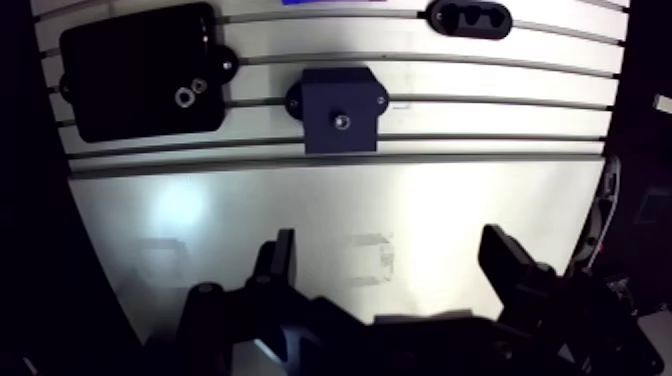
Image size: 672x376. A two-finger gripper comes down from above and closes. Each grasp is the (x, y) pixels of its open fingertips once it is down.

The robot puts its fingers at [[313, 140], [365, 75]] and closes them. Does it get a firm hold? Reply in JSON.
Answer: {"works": false, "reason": "too_narrow"}

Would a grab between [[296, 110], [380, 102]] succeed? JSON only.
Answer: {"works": true}

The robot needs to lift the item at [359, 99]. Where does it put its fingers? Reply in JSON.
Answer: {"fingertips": [[295, 111], [381, 109]]}

